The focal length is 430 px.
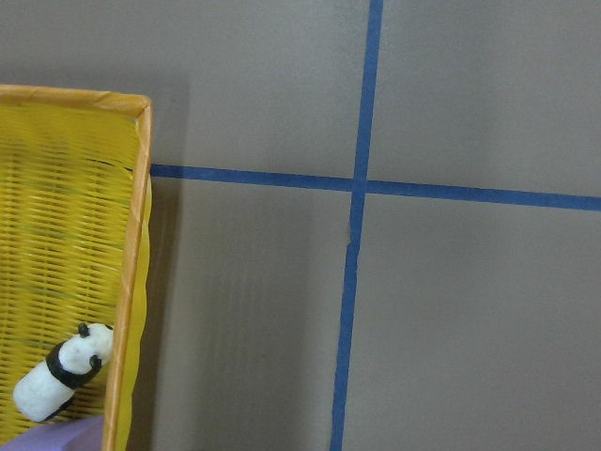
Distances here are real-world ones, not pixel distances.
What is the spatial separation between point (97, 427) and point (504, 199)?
13.69 inches

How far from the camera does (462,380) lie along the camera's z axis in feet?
1.07

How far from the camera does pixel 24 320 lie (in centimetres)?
35.1

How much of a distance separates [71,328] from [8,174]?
0.14m

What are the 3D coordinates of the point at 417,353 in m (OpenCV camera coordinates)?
(0.088, 0.098, 0.329)

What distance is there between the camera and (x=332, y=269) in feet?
1.10

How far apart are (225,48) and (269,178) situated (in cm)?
11.1

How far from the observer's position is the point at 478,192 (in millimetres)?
327

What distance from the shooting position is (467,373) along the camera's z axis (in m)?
0.33

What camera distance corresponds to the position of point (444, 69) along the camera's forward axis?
331mm

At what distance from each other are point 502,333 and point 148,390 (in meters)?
0.28

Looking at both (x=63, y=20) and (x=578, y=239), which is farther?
(x=63, y=20)

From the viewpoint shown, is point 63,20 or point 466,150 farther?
point 63,20

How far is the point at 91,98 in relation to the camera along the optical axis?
0.932ft

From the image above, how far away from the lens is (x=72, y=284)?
34.7cm

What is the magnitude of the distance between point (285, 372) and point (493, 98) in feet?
0.86

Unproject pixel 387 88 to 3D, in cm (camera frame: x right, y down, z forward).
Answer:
(6.6, -10.4, 33.5)

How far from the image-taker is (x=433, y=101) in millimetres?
332

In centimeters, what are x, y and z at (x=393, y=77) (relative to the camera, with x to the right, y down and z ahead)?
(7.1, -11.3, 33.5)

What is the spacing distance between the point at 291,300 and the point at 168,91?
19.5cm

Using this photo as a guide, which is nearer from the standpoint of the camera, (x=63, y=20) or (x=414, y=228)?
(x=414, y=228)
